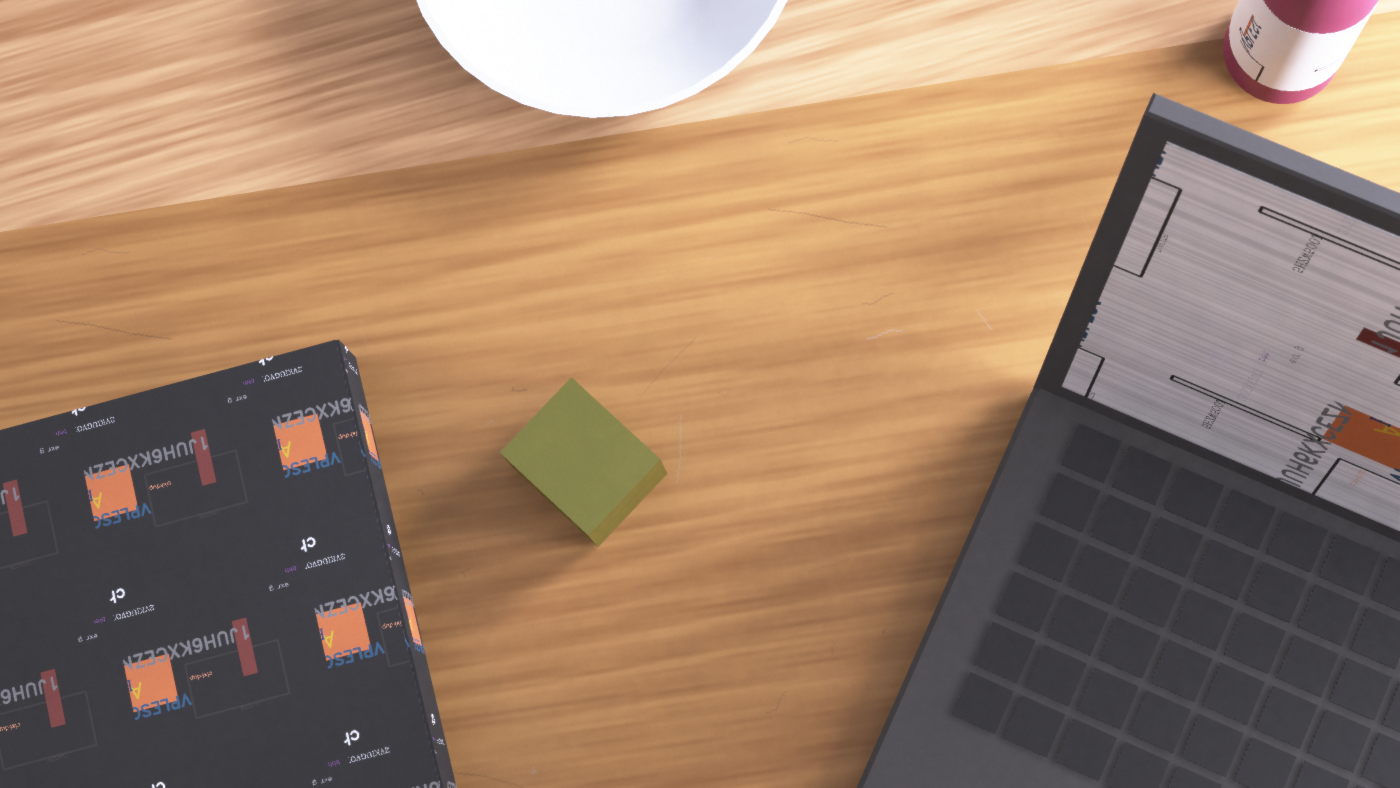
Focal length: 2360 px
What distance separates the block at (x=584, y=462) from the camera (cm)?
81.3 cm
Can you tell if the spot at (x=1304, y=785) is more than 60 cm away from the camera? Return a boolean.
true
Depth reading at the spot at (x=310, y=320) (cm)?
86.1 cm
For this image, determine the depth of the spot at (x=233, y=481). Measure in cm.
82.0 cm
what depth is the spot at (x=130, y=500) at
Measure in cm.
82.2 cm
